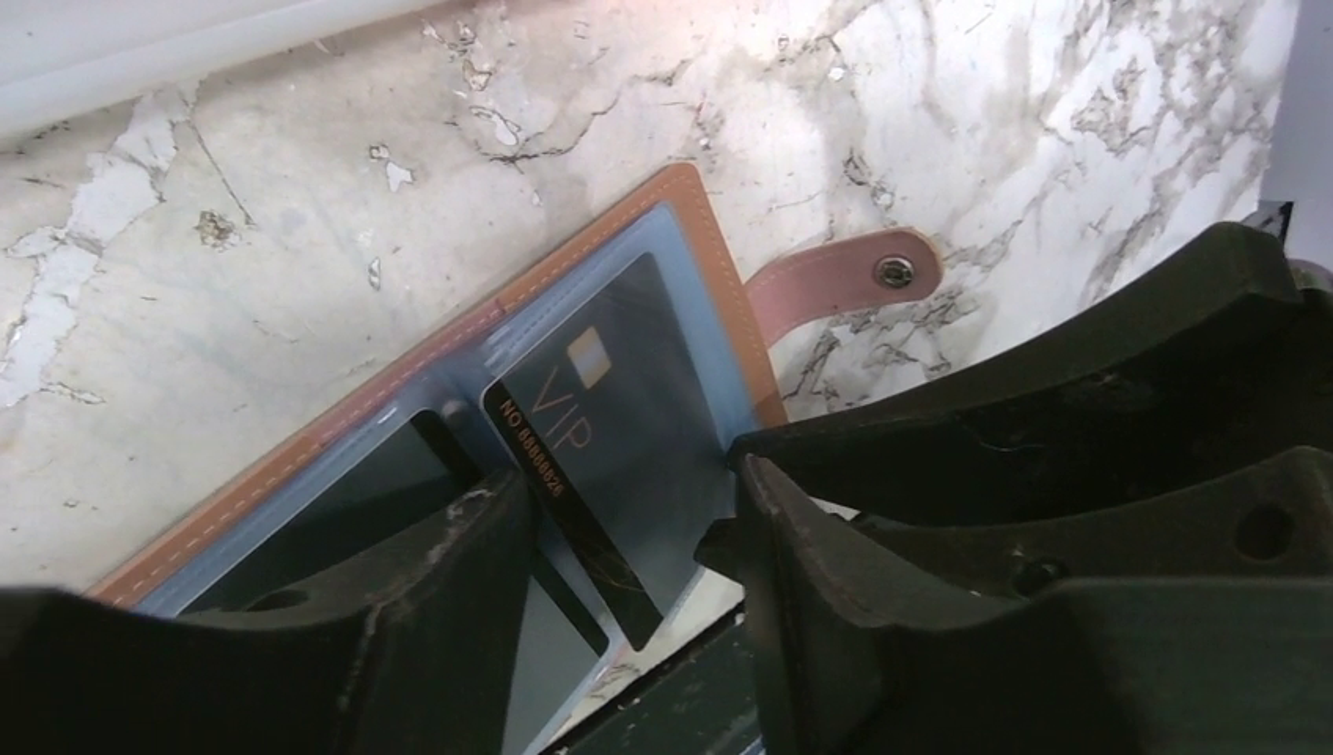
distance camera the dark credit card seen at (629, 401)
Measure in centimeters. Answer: approximately 15.9 centimeters
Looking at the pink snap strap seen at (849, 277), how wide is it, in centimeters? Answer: approximately 2.0 centimeters
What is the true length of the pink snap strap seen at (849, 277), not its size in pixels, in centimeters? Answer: approximately 4.9 centimeters
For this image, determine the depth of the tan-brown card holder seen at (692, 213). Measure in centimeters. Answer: approximately 16.5 centimeters
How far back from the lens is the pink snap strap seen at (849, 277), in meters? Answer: approximately 0.184 meters
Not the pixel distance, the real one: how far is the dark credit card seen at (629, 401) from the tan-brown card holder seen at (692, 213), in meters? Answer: approximately 0.048 meters
